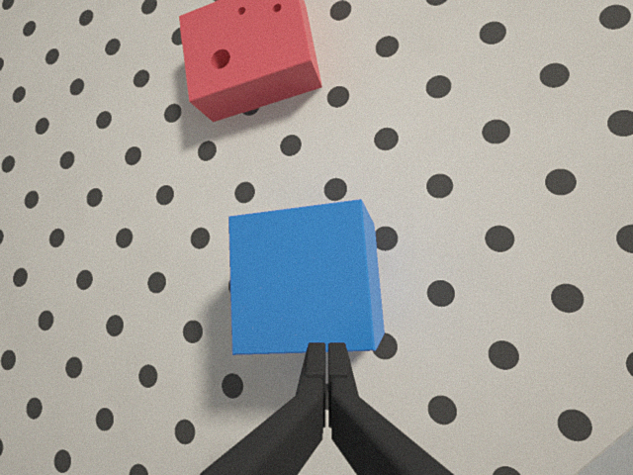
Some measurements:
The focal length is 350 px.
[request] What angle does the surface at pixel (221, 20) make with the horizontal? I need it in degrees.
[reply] around 0°
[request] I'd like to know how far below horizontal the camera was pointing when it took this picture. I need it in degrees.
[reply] around 74°
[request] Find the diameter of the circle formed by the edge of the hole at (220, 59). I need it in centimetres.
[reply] around 1.3 cm
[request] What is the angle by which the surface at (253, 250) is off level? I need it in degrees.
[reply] around 0°
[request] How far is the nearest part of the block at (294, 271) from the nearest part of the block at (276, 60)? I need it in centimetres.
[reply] around 8.8 cm
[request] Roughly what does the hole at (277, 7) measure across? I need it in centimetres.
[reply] around 0.6 cm
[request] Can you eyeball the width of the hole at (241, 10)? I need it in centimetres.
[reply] around 0.5 cm
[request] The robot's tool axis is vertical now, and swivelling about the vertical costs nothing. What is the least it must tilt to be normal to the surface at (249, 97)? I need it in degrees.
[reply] around 90°
